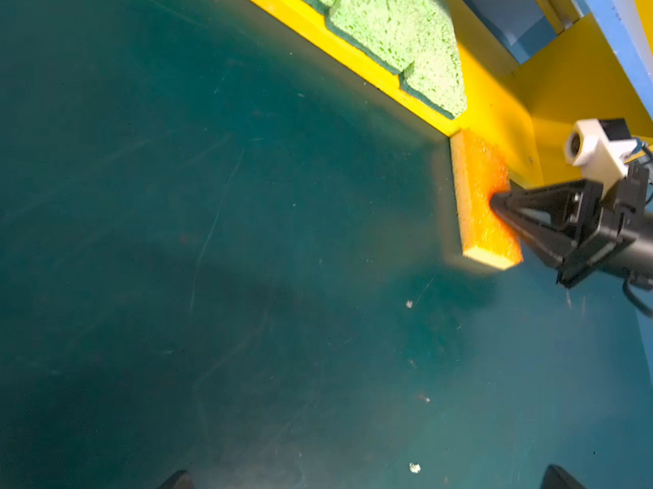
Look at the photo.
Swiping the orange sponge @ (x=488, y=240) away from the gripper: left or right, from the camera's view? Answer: Right.
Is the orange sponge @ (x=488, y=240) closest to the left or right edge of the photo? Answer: Right.
